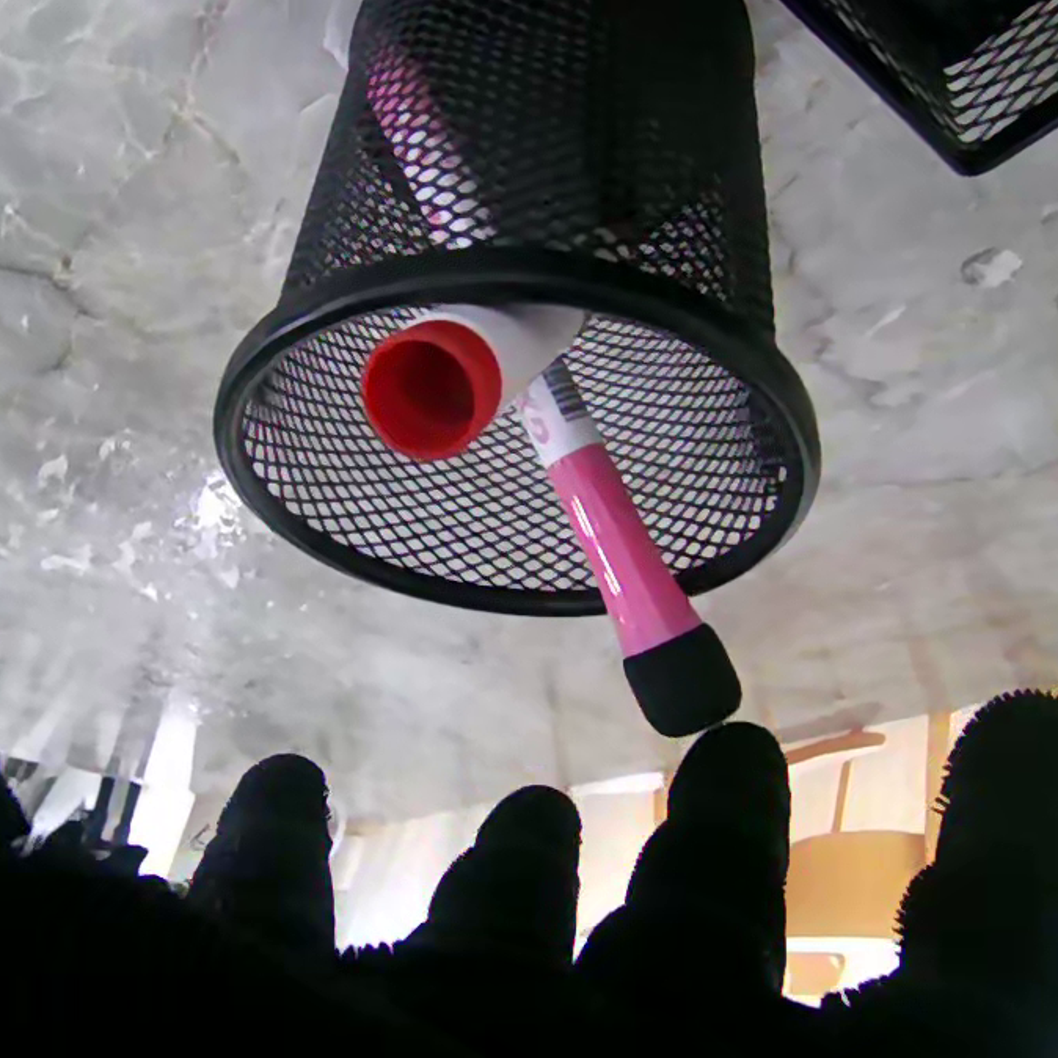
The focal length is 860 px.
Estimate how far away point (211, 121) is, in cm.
19.4
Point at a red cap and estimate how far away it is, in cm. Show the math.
Location: (432, 366)
Opposite edges: (379, 436), (484, 339)
Apparent size = sqrt((484 - 379)^2 + (436 - 339)^2) = 143 px
Actual size: about 1.5 cm
Depth = focal length * actual size / apparent size = 860 * 1.5 / 143 = 9.0 cm
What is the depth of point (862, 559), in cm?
33.1
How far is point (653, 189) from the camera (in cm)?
11.0
